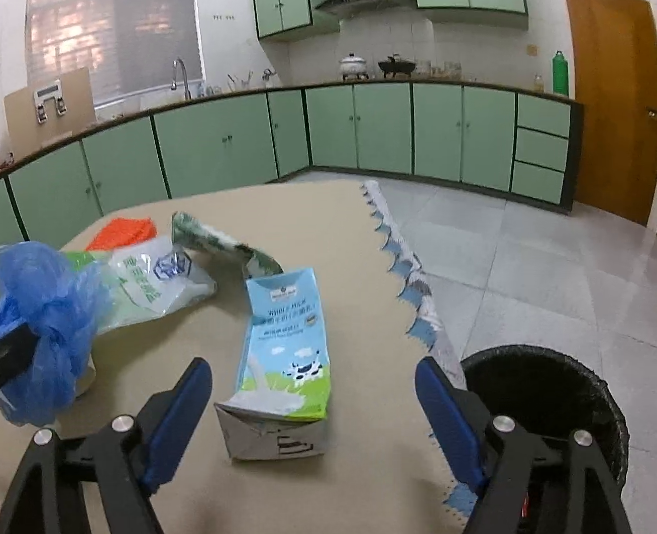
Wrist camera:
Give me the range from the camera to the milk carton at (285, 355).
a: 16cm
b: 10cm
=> a
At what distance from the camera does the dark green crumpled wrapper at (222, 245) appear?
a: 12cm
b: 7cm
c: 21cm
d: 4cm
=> c
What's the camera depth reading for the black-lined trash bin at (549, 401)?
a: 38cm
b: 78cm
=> a
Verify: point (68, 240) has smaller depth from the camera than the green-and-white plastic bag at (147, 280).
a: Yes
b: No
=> b
